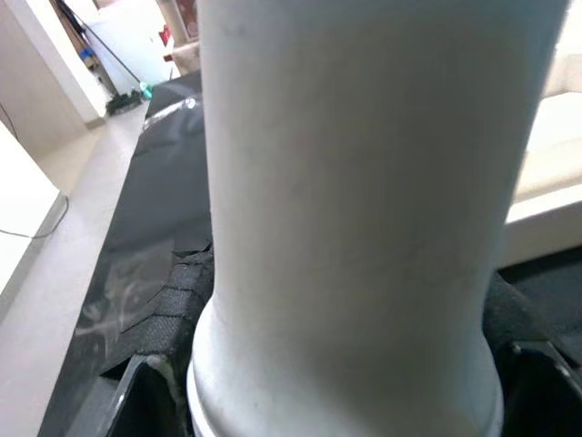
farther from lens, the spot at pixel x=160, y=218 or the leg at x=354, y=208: The spot at pixel x=160, y=218
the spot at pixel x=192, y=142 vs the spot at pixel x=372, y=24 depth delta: 39.2 centimeters
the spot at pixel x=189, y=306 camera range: 7.1 centimeters
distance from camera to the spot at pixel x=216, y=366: 6.3 centimeters
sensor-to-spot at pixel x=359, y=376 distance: 6.2 centimeters
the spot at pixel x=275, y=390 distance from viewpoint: 6.1 centimeters
